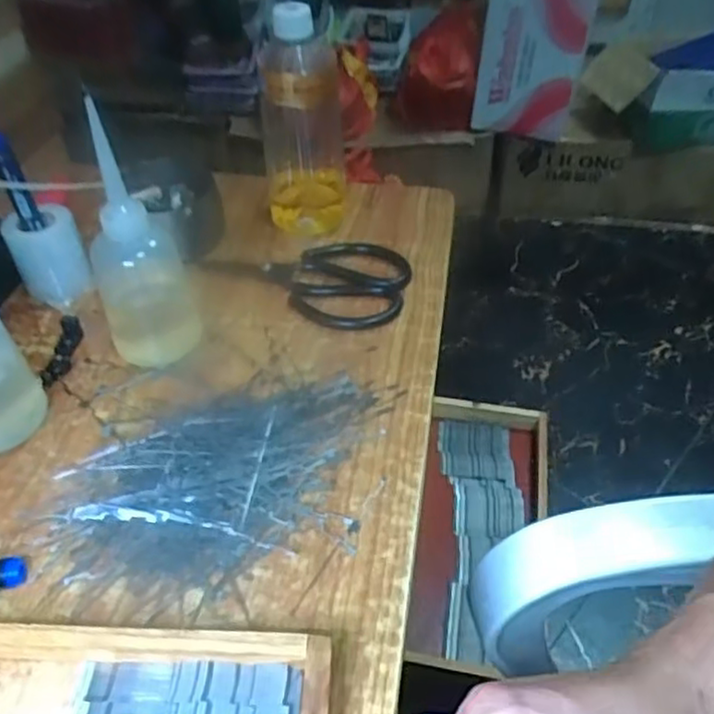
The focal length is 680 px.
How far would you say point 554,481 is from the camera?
1293 mm

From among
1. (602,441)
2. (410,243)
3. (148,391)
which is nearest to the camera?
(148,391)

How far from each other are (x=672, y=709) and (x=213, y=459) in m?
0.277

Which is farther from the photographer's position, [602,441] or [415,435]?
[602,441]

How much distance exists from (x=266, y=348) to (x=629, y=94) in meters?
1.564

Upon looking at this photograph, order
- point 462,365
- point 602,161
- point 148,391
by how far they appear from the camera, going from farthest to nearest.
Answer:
1. point 602,161
2. point 462,365
3. point 148,391

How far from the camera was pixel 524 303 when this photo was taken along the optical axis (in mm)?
1717

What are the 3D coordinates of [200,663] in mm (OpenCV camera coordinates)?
(-76, 149, 335)

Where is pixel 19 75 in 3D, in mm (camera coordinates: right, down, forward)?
(-332, -277, 664)

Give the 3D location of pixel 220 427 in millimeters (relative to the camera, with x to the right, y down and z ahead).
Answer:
(-90, 47, 452)

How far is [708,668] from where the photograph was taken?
0.276 meters

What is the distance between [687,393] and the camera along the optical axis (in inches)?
58.46

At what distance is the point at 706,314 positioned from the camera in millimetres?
1676

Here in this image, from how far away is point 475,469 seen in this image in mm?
1117

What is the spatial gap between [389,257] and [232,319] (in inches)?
5.71

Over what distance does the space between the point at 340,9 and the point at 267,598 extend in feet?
6.809

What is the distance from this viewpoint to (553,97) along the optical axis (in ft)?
6.123

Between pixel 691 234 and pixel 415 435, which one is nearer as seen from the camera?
pixel 415 435

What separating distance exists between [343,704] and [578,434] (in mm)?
1155

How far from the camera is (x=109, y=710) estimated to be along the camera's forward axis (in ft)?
1.066

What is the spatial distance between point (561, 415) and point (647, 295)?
530 mm

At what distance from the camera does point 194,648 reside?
33.2 cm

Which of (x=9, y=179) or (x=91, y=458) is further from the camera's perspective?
(x=9, y=179)
